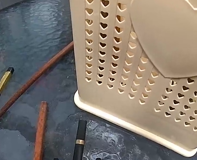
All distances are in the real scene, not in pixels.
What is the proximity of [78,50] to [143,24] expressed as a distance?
51mm

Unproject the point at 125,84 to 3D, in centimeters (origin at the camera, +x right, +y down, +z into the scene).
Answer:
(2.0, 0.3, 12.1)

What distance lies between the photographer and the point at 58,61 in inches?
8.16

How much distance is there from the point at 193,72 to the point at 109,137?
0.298 feet

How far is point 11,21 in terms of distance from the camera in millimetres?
298

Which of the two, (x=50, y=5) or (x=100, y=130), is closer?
(x=100, y=130)

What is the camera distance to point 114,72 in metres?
0.119

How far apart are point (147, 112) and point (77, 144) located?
6.2 cm

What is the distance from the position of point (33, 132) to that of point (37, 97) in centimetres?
4.1

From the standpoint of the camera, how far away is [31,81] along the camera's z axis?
6.80 inches

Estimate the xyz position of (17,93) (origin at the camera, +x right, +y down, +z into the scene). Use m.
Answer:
(-0.084, 0.011, 0.159)

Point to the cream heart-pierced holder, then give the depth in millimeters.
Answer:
(174, 45), 80 millimeters

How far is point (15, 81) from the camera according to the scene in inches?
7.03

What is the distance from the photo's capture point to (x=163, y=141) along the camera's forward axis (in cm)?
13.6

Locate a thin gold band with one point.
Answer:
[80, 141]

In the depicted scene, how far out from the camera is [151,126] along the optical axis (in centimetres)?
13.4

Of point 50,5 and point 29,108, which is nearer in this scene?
point 29,108

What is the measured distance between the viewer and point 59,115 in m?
0.150

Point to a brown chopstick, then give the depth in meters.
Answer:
(39,138), 0.126 meters

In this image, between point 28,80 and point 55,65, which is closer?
point 28,80
